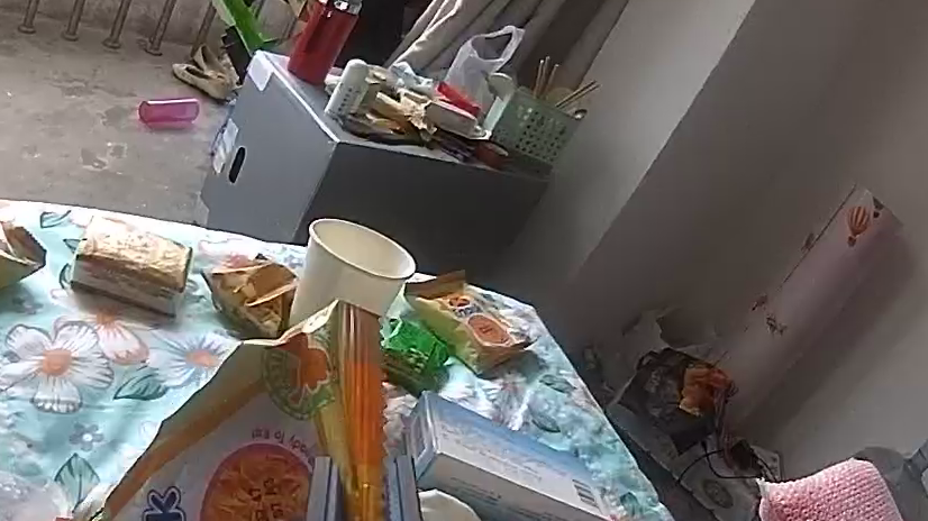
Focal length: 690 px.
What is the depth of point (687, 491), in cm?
148.3
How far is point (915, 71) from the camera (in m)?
1.297
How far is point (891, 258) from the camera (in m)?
1.387
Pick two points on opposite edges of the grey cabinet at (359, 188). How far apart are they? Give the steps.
Physical span ≈ 65.2 cm
Endpoints: (218, 129), (505, 250)
Apparent span = √((505 - 218)² + (250 - 129)²) = 311 px
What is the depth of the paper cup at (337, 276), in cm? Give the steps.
Physical span ≈ 6.6 cm
Endpoints: (299, 269), (402, 289)
Apparent span = √((402 - 299)² + (289 - 269)²) = 105 px
Distance from the camera = focal length · physical span / apparent span = 690 · 6.6 / 105 = 43.4 cm
